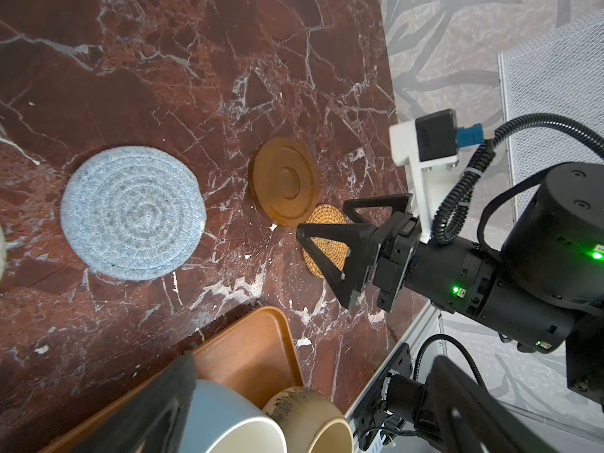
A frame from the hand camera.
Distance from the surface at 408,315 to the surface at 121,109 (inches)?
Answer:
23.5
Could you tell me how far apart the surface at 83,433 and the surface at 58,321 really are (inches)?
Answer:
3.2
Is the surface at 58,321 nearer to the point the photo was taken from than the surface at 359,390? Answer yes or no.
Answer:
Yes
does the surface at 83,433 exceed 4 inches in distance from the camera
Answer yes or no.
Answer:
Yes
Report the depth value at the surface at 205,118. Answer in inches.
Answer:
10.7
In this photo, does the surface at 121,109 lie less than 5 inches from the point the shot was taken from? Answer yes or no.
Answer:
No
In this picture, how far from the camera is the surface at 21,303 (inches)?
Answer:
7.2
